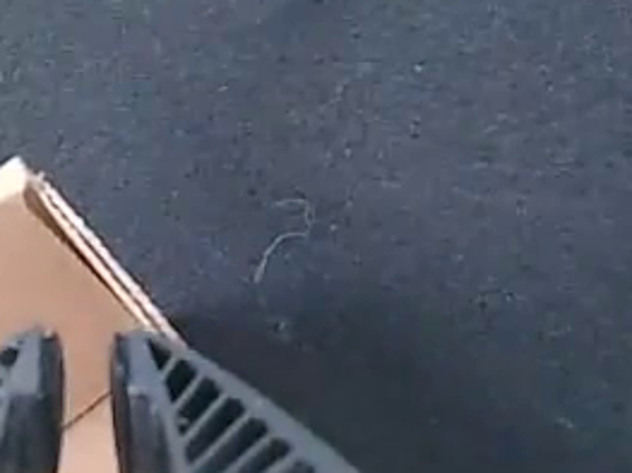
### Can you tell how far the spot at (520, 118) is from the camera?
The spot at (520, 118) sits 181 mm from the camera.

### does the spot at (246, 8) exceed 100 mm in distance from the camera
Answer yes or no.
Yes

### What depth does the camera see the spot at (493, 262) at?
In this image, the depth of the spot at (493, 262) is roughly 171 mm.

